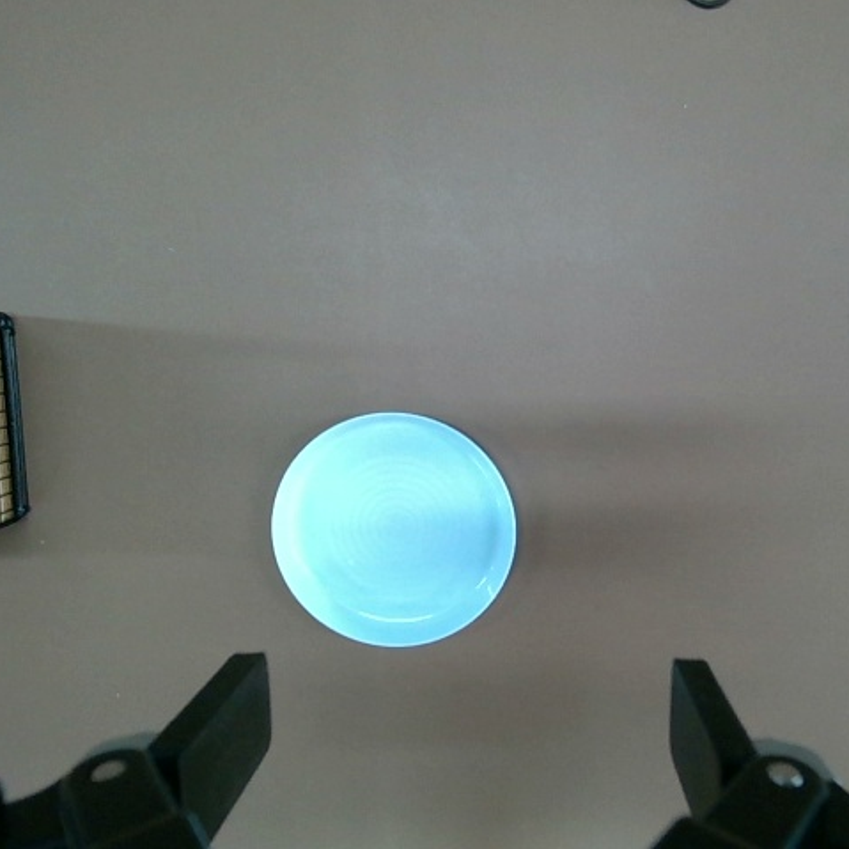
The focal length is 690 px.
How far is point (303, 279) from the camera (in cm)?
50.9
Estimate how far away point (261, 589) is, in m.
0.547
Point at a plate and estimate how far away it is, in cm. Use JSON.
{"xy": [394, 507], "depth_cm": 53.7}
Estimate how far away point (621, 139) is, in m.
0.497
